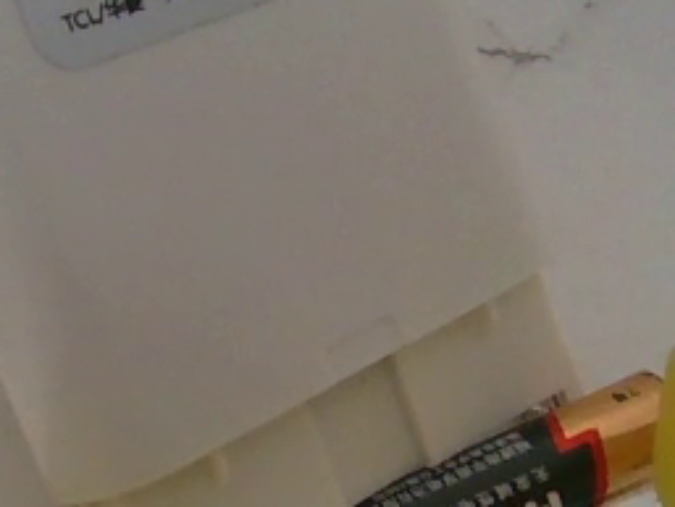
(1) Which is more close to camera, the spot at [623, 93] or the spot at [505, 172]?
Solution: The spot at [505, 172].
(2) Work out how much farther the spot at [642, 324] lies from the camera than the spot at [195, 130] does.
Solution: 5.0 cm.
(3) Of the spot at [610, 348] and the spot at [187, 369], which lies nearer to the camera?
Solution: The spot at [187, 369].
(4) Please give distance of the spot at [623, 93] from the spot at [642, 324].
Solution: 2.9 cm.
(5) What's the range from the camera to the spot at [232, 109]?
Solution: 8.6 cm.
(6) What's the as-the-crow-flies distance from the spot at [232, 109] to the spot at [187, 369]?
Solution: 2.2 cm.
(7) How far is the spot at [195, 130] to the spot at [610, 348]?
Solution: 6.7 cm.
